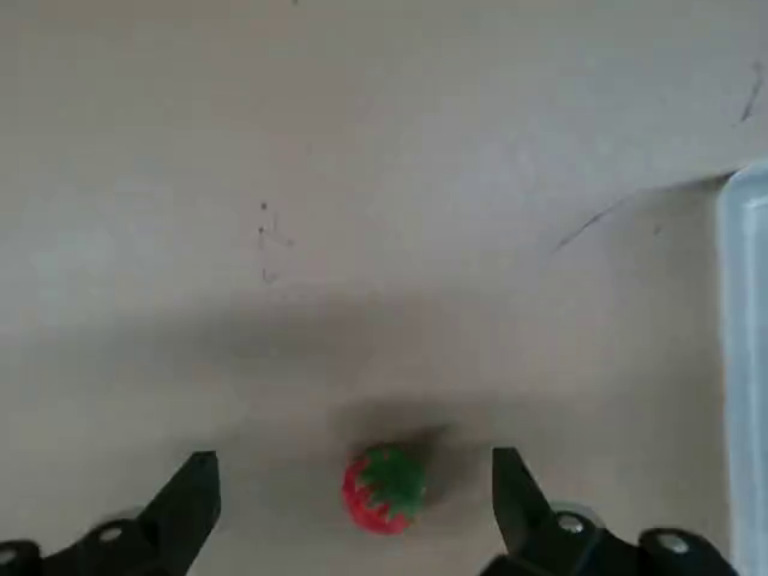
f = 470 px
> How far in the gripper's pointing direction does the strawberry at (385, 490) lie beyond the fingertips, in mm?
14 millimetres
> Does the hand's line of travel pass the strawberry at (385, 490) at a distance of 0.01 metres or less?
no
